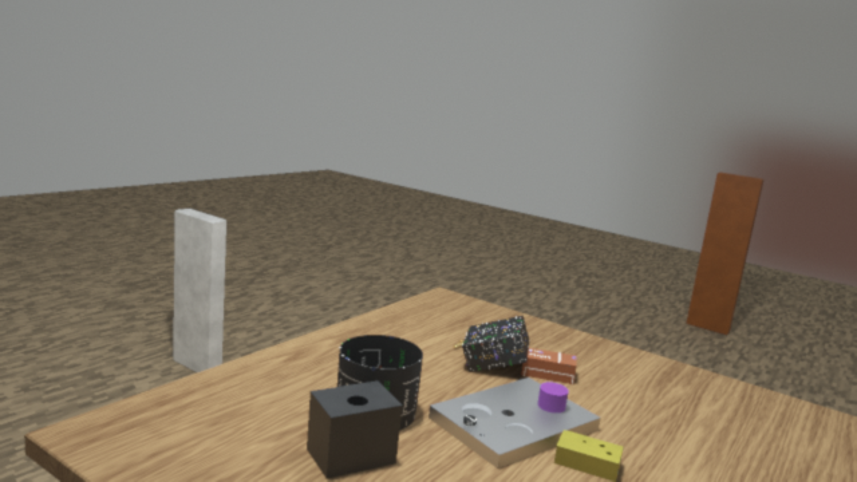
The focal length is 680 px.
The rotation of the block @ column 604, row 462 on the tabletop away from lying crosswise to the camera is 22°.
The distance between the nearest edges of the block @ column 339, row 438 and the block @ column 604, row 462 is 20.2 centimeters.
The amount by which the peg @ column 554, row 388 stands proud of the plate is 2.7 centimeters.
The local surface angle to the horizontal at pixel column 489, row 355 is 90°.
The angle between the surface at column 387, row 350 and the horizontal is 90°.
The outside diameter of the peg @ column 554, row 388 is 4.0 centimeters.
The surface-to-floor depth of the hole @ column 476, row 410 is 0.7 centimeters.
